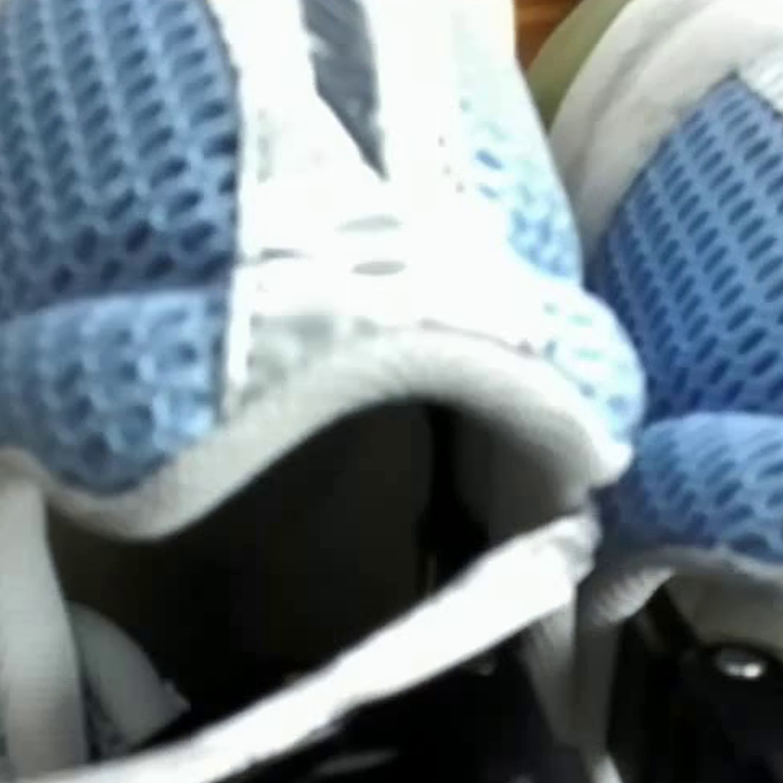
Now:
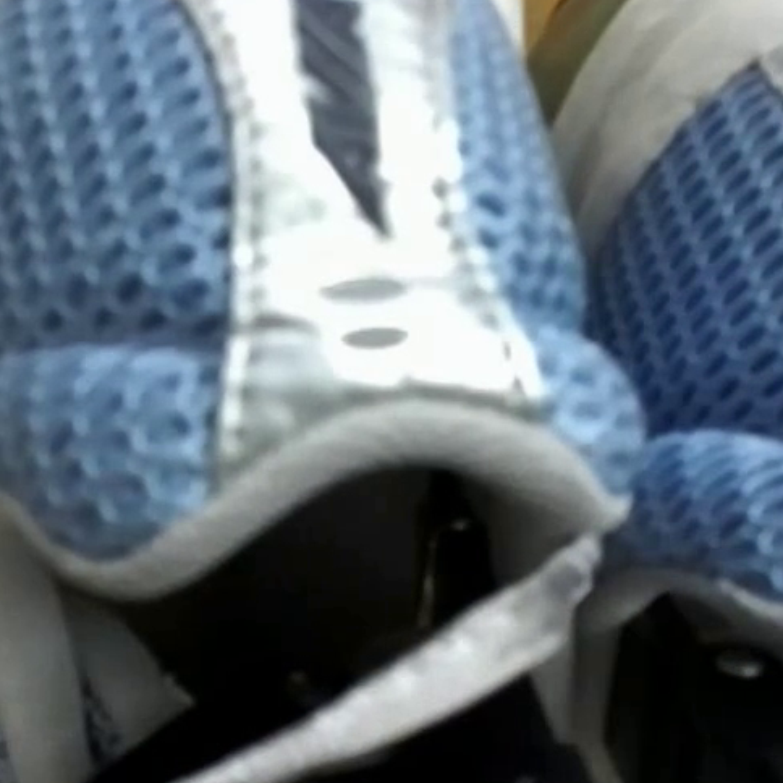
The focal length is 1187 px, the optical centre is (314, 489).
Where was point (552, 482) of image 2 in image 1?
moved
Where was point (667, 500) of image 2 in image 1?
moved
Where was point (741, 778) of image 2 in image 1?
on the gripper
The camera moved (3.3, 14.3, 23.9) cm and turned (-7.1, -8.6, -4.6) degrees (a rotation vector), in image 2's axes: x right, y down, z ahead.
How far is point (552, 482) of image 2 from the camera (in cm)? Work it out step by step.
In image 1: it moved, so can't triangulate
Depth ~ 9.9 cm
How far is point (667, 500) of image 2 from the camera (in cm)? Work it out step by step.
In image 1: it moved, so can't triangulate
Depth ~ 11.7 cm
